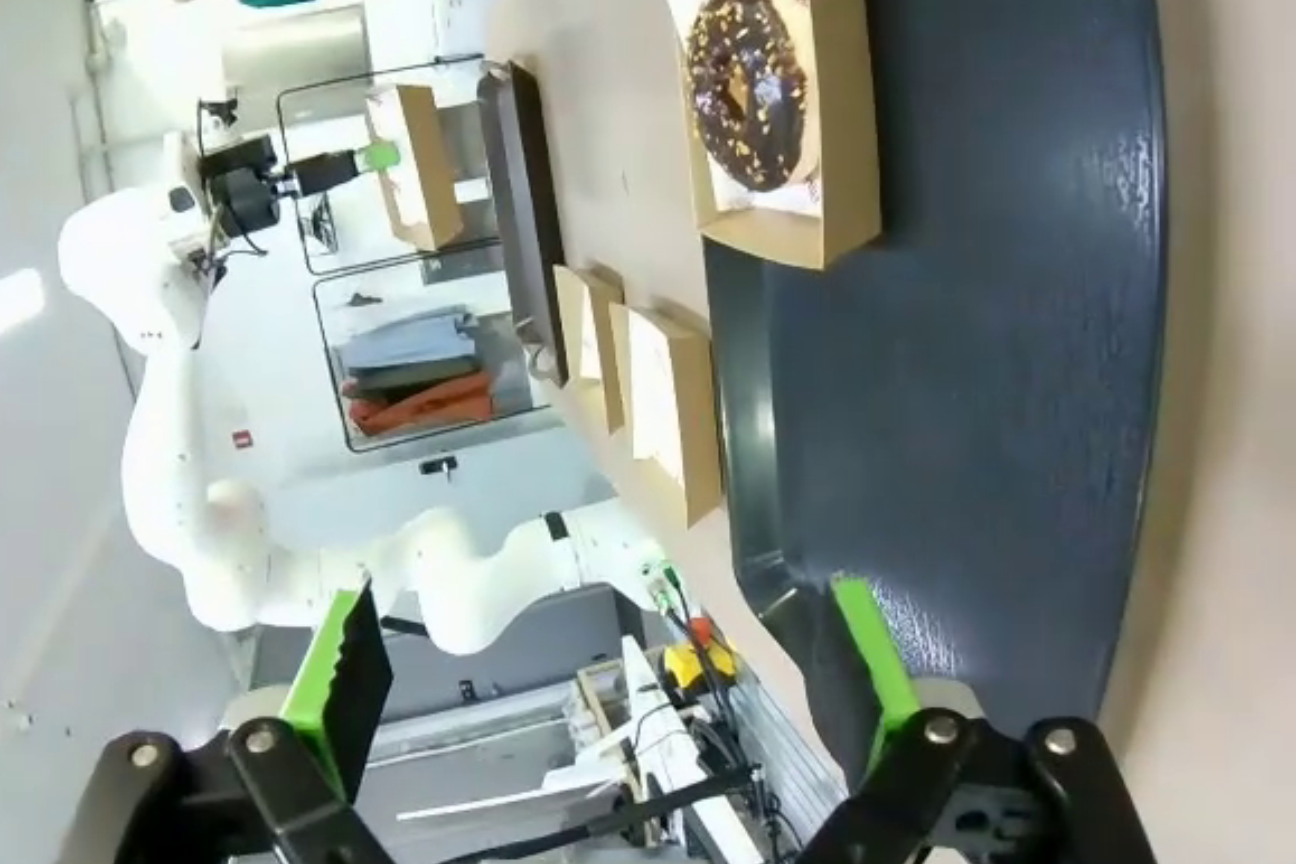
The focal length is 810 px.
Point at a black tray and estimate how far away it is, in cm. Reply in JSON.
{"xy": [941, 401], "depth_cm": 29.2}
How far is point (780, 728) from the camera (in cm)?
92.8
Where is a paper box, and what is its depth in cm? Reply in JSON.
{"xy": [417, 189], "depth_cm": 65.8}
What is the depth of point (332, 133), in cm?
411.3
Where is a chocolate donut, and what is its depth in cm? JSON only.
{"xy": [742, 50], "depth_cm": 31.9}
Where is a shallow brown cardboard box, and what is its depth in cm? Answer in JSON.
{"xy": [692, 498], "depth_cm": 55.3}
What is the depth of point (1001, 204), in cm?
23.7
